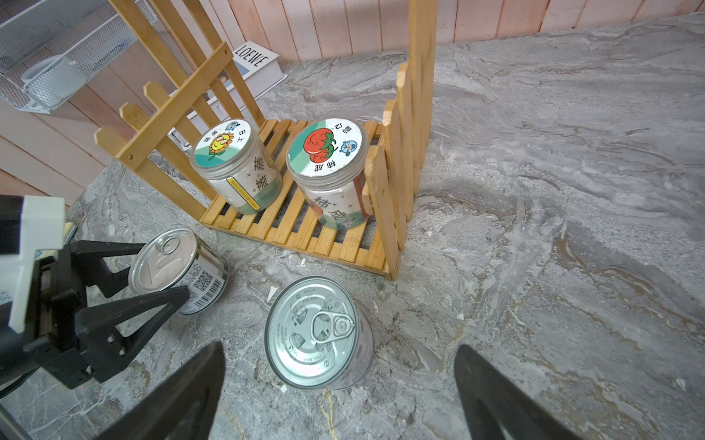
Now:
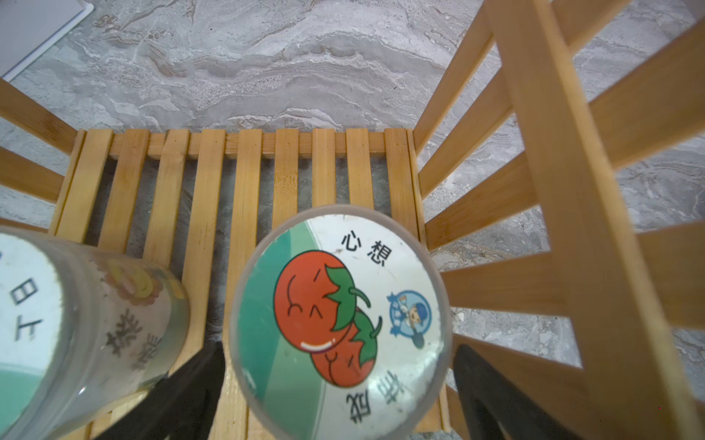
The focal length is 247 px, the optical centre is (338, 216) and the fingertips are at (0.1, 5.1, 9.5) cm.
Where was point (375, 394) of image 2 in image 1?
[325, 165]
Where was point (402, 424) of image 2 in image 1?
[331, 174]
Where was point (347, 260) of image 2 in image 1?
[334, 131]
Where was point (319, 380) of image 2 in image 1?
[309, 160]
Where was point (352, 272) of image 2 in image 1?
[334, 134]
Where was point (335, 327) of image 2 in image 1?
[321, 148]
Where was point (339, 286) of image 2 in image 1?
[327, 138]
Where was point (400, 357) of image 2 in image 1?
[339, 157]
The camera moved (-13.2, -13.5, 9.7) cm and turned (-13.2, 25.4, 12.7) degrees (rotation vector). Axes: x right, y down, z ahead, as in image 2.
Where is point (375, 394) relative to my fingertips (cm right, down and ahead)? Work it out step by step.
In image 1: (325, 165)
Lens distortion: small, but non-square pixels can throw off triangulation
Estimated depth ≈ 8.7 cm
Right of the camera ≈ 1.3 cm
Down from the camera ≈ 5.8 cm
From the fingertips = (right, down, depth) - fingertips = (1.3, 5.8, 8.7) - (0.1, 5.1, 9.5) = (1.2, 0.7, -0.8) cm
Would closing now pinch that exact spot? yes
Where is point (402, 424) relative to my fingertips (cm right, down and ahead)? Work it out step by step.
In image 1: (331, 174)
Lens distortion: small
With the camera's turn undone = (331, 174) rotated by (13.2, -25.4, -12.7) degrees = (188, 118)
Disparity in y = 118 - 424 = -306 px
Pixels from centre = 118 - 216 = -98 px
Depth = (focal length * move down - pixels from centre * move ahead) / disparity = (247 * (-13.5) - (-98) * 9.7) / (-306) = (-3334.5 - (-950.6)) / (-306) = -2383.9 / (-306) = 7.8 cm
Right of the camera ≈ 2.0 cm
Down from the camera ≈ 6.1 cm
From the fingertips = (right, down, depth) - fingertips = (2.0, 6.1, 7.8) - (0.1, 5.1, 9.5) = (1.9, 1.0, -1.7) cm
Would closing now pinch that exact spot? yes
